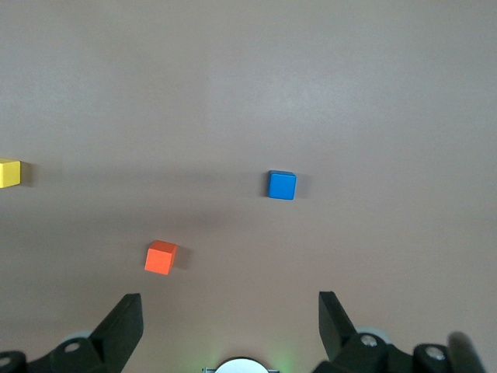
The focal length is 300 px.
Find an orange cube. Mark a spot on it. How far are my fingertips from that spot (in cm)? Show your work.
Where the fingertips would meet: pixel (230, 297), depth ≈ 16.4 cm
Orange cube: pixel (161, 254), depth ≈ 62.1 cm
Forward = object depth − fingertip depth = 62.1 − 16.4 = 45.7 cm
Right of the fingertips ≈ -17.4 cm
Down from the fingertips ≈ 7.8 cm
Distance = √(forward² + right² + down²) = √(45.7² + (-17.4)² + 7.8²) = 49.5 cm
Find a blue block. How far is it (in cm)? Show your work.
Pixel: (282, 180)
Edges: (268, 183), (295, 186)
Apparent size = √((295 − 268)² + (186 − 183)²) = 27 px
Actual size ≈ 5.3 cm
Distance from the camera = focal length × actual size ÷ apparent size = 300 × 5.3 ÷ 27 = 58.9 cm
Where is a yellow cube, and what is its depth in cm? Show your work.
Pixel: (9, 166)
Edges: (10, 159), (10, 186)
Apparent size = 186 − 159 = 27 px
Actual size ≈ 5.3 cm
Distance from the camera = focal length × actual size ÷ apparent size = 300 × 5.3 ÷ 27 = 58.9 cm
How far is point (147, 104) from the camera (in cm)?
60.7
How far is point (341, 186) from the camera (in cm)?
64.3
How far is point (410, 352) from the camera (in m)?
0.717
